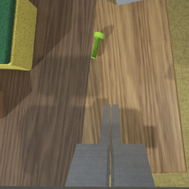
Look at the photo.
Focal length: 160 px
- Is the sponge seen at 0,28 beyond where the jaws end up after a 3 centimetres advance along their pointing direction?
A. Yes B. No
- A
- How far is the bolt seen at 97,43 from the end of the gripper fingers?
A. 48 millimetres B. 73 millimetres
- B
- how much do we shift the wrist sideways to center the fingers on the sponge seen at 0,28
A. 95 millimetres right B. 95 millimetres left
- B
